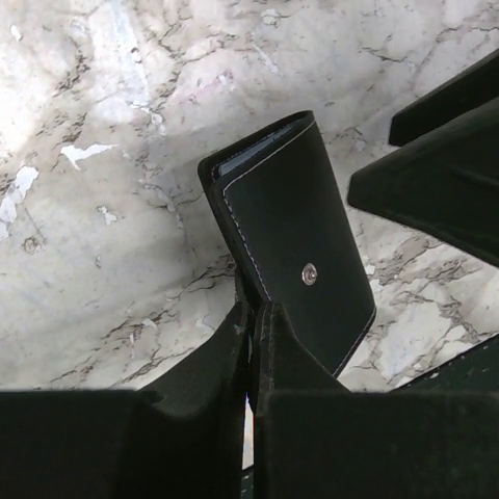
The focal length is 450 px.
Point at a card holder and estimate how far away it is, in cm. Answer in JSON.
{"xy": [266, 177], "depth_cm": 16.7}
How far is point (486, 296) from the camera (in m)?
0.299
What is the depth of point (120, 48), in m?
0.170
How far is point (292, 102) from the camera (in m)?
0.206
